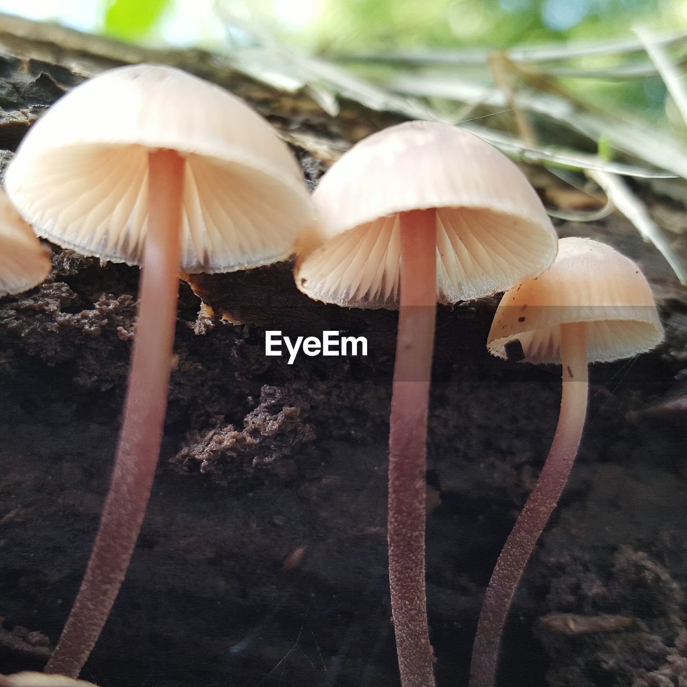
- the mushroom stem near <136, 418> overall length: 50 mm
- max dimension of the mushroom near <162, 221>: 58 mm
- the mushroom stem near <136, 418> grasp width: 4 mm
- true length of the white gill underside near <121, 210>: 30 mm
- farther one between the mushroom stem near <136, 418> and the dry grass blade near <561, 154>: the dry grass blade
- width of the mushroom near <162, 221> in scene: 25 mm
